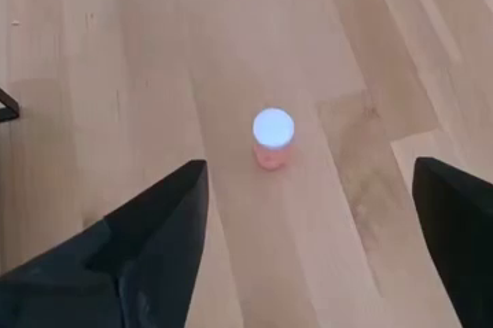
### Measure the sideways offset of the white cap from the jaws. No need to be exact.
10 mm to the left

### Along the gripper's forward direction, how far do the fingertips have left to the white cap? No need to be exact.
approx. 167 mm

